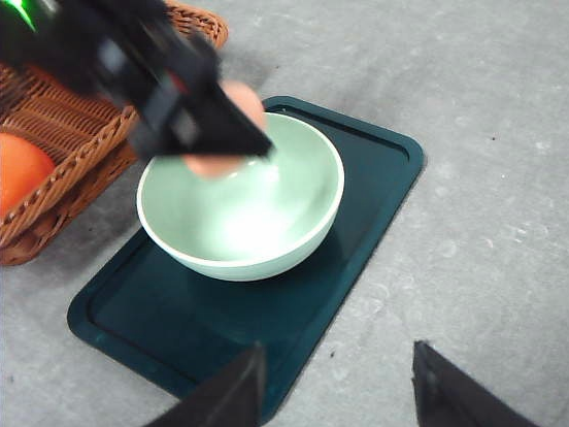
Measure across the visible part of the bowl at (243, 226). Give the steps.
Real size ≈ 12.6 cm
Edges: (153, 240), (342, 166)
Size in the image = √((342 - 153)² + (240 - 166)²) = 203 px
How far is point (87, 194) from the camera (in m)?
0.370
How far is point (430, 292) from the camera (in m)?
0.328
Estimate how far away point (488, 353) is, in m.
0.302
